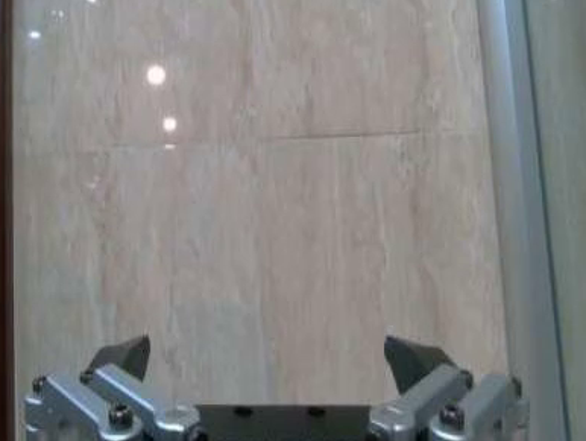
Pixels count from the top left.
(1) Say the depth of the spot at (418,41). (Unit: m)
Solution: The spot at (418,41) lies at roughly 0.536 metres from the camera.
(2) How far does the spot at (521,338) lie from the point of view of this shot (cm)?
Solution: Looking through the camera, the spot at (521,338) is about 50.4 centimetres away.
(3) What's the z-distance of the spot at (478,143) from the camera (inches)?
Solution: The distance from the camera to the spot at (478,143) is 21.2 inches.
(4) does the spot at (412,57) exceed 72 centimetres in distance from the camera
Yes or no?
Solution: no
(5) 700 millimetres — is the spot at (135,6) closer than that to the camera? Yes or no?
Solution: yes
